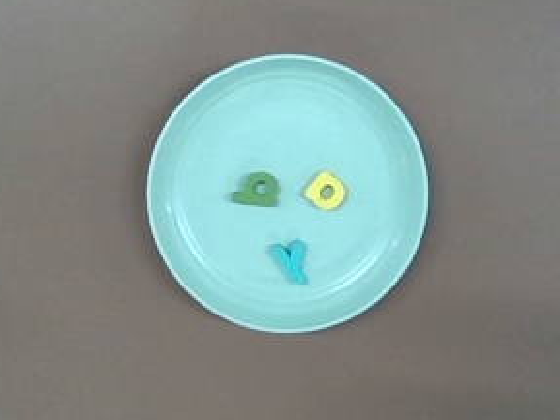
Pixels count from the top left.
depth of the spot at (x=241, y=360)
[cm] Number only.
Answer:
57.4
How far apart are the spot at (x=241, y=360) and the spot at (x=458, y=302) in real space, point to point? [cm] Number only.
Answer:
17.0
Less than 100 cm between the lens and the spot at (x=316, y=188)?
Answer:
yes
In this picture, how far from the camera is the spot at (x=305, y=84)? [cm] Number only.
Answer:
53.1
